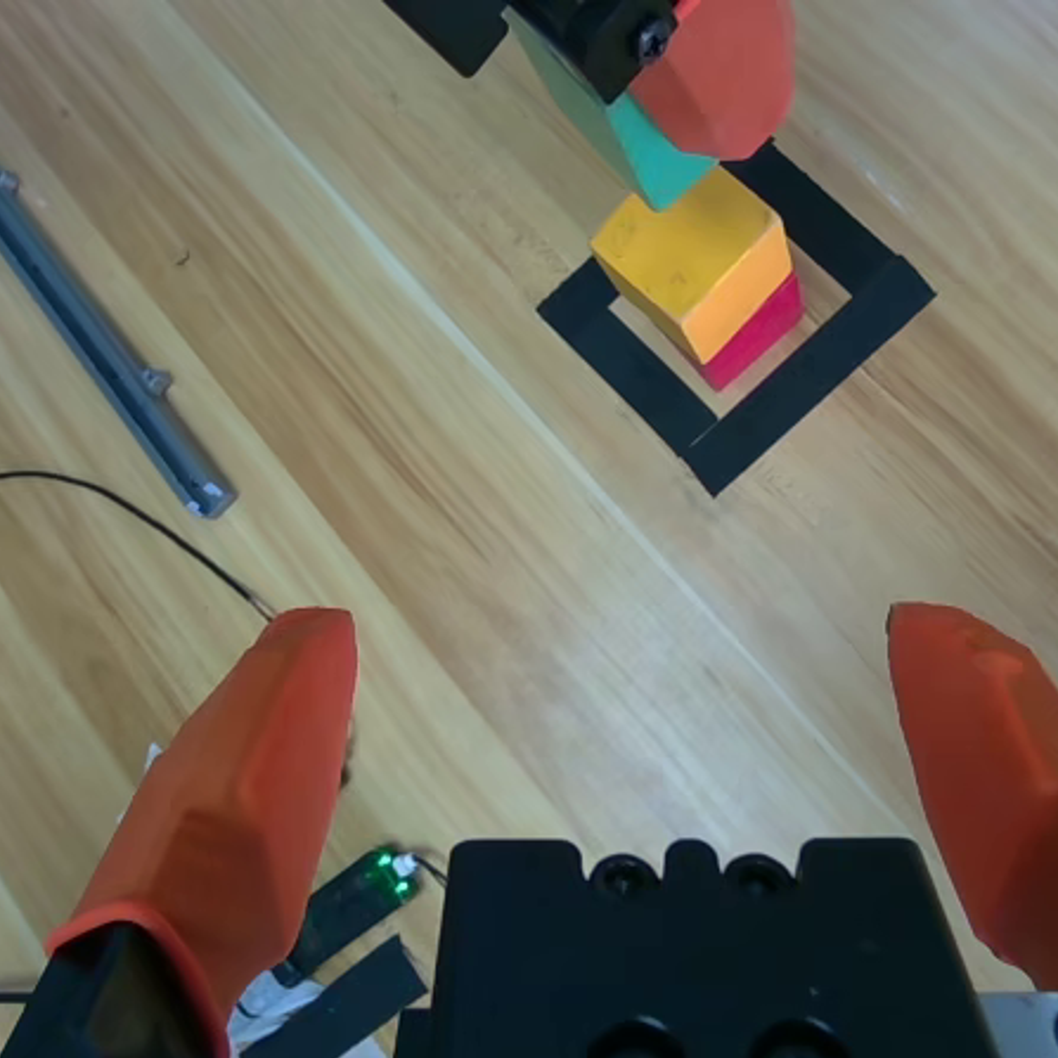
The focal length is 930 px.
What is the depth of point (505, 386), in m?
0.36
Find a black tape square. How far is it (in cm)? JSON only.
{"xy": [888, 294], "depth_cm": 32.0}
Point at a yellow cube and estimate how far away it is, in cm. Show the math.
Position in the image: (699, 266)
Edges: (641, 308), (751, 194)
Size in pixels = √((751 − 641)² + (308 − 194)²) = 158 px
Physical size ≈ 4.3 cm
Distance = focal length × physical size / size in pixels = 930 × 4.3 / 158 = 25.3 cm
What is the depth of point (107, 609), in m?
0.40
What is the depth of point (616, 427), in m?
0.34
